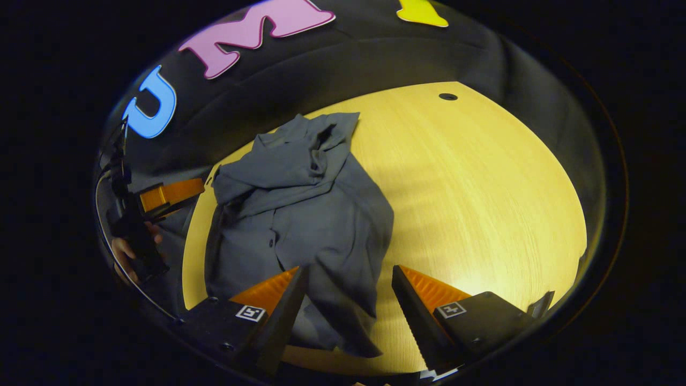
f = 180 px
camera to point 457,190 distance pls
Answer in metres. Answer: Close to 0.209 m.
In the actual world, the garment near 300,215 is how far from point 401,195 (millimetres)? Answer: It comes to 166 mm.
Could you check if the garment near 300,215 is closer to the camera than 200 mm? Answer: nope
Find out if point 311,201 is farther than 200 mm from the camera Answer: yep
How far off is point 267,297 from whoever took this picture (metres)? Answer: Around 0.085 m.
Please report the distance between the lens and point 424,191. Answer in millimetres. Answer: 232 mm from the camera.
